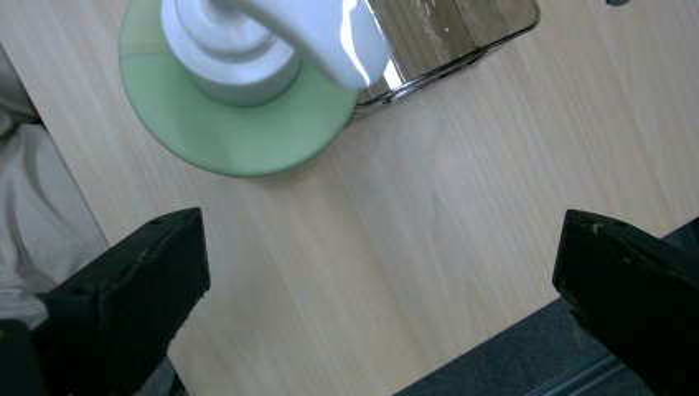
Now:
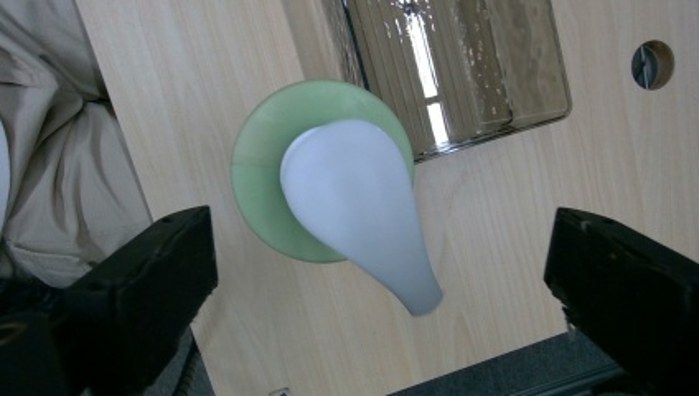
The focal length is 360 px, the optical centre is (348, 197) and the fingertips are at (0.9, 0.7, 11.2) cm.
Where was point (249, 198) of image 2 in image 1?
[145, 96]
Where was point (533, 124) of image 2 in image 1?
[498, 40]
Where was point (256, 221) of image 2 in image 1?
[166, 131]
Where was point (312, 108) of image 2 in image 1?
out of view
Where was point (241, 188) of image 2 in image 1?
[137, 90]
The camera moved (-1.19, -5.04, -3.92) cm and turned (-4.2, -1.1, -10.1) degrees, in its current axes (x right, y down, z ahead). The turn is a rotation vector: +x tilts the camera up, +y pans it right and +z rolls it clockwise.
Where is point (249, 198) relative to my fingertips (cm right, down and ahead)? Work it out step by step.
In image 1: (145, 96)
Lens distortion: small
Without the rotation = (145, 96) rotated by (4.2, 1.1, 10.1) degrees = (172, 34)
Parallax in y = 34 - 198 = -164 px
Pixels from centre = 34 - 197 = -163 px
Depth = (focal length * move down - pixels from centre * move ahead) / parallax = (360 * (-5.04) - (-163) * (-3.92)) / (-164) = (-1814.4 - 638.96) / (-164) = -2453.36 / (-164) = 15.0 cm
Right of the camera = (x - centre x) * depth / focal length = (249 - 348) * 15.0 / 360 = -4.1 cm
Down from the camera = (y - centre y) * depth / focal length = (198 - 197) * 15.0 / 360 = 0.0 cm
Offset = (right, down, depth) - fingertips = (-4.1, 0.0, 15.0) - (0.9, 0.7, 11.2) = (-5.0, -0.7, 3.8) cm
Is that point where the fingertips would close? no
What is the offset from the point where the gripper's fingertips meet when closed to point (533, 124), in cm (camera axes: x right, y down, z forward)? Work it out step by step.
In image 1: (498, 40)
Lens distortion: small
Without the rotation = (498, 40) rotated by (4.2, 1.1, 10.1) degrees = (540, 37)
Parallax in y = 37 - 124 = -87 px
Pixels from centre = 37 - 197 = -160 px
Depth = (focal length * move down - pixels from centre * move ahead) / parallax = (360 * (-5.04) - (-160) * (-3.92)) / (-87) = (-1814.4 - 627.2) / (-87) = -2441.6 / (-87) = 28.1 cm
Right of the camera = (x - centre x) * depth / focal length = (533 - 348) * 28.1 / 360 = 14.4 cm
Down from the camera = (y - centre y) * depth / focal length = (124 - 197) * 28.1 / 360 = -5.7 cm
Offset = (right, down, depth) - fingertips = (14.4, -5.7, 28.1) - (0.9, 0.7, 11.2) = (13.5, -6.4, 16.9) cm
Is that point where the fingertips would close? no
